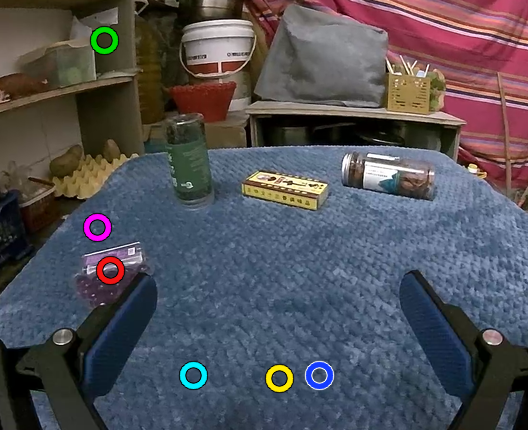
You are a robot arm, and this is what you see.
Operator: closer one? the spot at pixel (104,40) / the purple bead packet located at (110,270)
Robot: The purple bead packet located at (110,270).
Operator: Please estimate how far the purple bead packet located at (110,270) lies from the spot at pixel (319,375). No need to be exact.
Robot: ~22 centimeters.
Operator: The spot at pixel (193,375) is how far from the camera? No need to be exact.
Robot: ~18 centimeters.
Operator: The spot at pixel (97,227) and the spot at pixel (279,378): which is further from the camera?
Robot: The spot at pixel (97,227).
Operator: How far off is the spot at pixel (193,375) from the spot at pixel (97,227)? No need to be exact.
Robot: ~27 centimeters.
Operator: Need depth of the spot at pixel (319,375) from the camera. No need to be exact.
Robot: ~18 centimeters.
